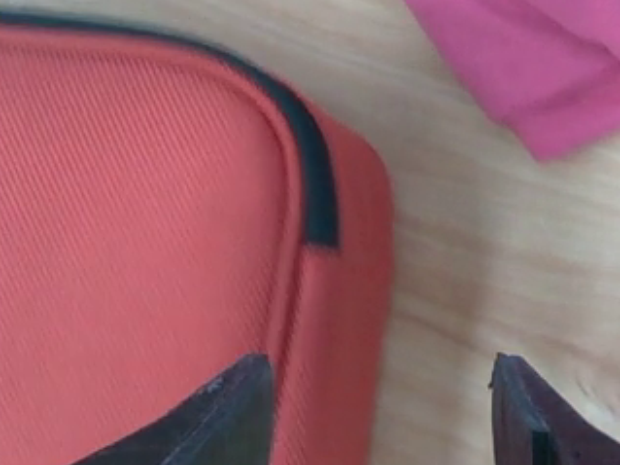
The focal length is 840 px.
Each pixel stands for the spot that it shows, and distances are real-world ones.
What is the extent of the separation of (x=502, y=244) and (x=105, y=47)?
0.142 meters

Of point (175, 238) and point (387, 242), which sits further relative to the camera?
point (387, 242)

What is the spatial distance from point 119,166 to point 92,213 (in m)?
0.013

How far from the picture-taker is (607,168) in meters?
0.273

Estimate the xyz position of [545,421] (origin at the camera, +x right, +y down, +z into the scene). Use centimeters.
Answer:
(3.0, 2.4, 10.4)

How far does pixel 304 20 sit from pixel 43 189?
0.128m

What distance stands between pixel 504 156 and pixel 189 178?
123mm

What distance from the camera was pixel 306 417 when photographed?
0.203m

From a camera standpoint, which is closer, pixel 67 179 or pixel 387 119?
pixel 67 179

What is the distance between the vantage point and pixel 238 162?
0.206 m

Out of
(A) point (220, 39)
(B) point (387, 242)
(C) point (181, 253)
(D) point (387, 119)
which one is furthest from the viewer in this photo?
(A) point (220, 39)

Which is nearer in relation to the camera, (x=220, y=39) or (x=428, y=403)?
(x=428, y=403)

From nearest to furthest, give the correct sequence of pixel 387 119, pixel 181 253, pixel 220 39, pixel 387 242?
pixel 181 253 → pixel 387 242 → pixel 387 119 → pixel 220 39

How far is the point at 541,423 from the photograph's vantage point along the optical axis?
102 millimetres

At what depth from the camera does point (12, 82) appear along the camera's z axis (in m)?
0.227

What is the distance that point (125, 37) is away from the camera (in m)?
0.220

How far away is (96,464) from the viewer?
0.097 meters

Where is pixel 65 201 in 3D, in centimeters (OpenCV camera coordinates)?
(-6.0, -0.8, 21.8)

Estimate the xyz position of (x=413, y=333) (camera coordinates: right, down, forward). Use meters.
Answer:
(0.037, 0.035, 0.290)

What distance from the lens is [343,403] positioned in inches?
9.13

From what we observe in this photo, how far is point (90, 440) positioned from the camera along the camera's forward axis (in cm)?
21.1

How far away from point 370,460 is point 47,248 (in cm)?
13.7

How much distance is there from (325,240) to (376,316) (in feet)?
0.213
